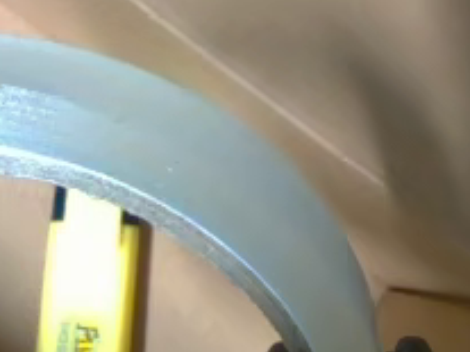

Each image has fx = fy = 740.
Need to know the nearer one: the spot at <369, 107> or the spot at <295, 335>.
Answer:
The spot at <295, 335>.
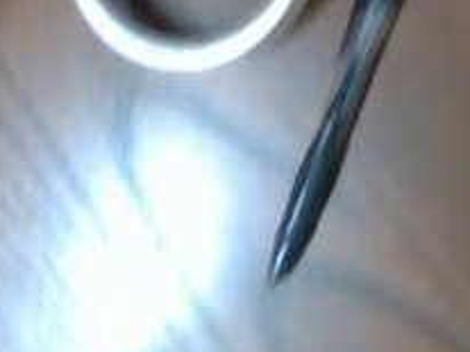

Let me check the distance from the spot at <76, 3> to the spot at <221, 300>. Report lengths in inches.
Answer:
5.2 in.
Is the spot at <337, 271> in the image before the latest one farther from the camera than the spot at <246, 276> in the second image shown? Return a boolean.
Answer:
False
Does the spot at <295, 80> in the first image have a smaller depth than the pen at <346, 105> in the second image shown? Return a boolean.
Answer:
True
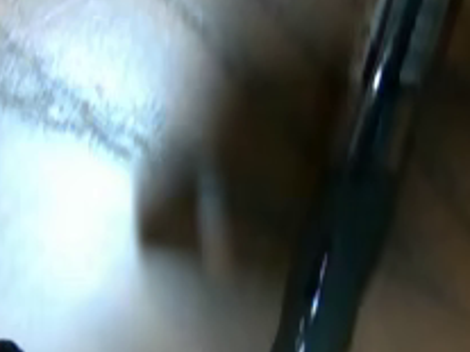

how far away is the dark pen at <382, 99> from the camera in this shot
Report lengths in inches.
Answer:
4.1 in.
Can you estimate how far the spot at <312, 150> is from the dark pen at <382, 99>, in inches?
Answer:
0.6 in.
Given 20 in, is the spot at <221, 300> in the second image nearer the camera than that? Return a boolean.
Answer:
True
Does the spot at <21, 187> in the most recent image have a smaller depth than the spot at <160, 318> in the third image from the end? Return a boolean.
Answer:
True
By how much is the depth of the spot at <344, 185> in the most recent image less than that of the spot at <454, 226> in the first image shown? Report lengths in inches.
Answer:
1.1 in.
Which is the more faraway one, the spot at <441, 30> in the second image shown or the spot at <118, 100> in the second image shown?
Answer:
The spot at <118, 100> in the second image shown.
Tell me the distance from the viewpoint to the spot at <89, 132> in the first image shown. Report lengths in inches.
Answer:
3.1 in.
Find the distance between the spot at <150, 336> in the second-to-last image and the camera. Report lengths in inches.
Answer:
12.2 in.
